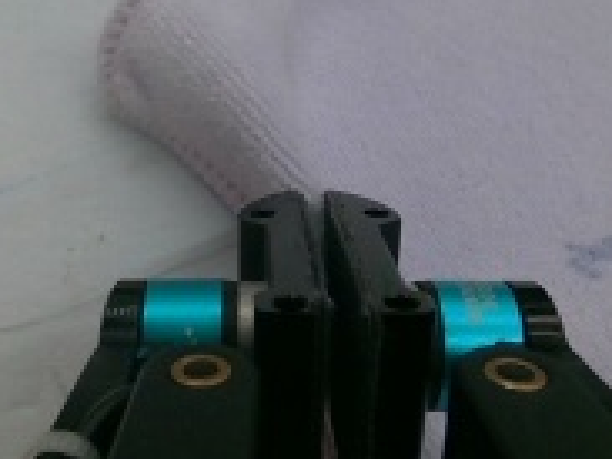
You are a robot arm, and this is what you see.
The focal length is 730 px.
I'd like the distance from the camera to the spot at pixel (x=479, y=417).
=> 6.8 centimetres.
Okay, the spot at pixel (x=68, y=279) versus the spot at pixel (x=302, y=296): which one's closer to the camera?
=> The spot at pixel (x=302, y=296).
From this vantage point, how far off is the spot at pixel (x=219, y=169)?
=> 10.4 centimetres.
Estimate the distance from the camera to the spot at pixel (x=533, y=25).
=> 15.9 centimetres.
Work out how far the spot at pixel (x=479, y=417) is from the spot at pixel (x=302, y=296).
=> 2.1 centimetres.
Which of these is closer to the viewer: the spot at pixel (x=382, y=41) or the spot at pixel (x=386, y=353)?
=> The spot at pixel (x=386, y=353).
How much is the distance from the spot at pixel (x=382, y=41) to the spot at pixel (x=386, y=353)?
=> 8.7 centimetres.
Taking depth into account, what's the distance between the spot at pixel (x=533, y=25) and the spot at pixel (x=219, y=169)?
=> 8.9 centimetres.
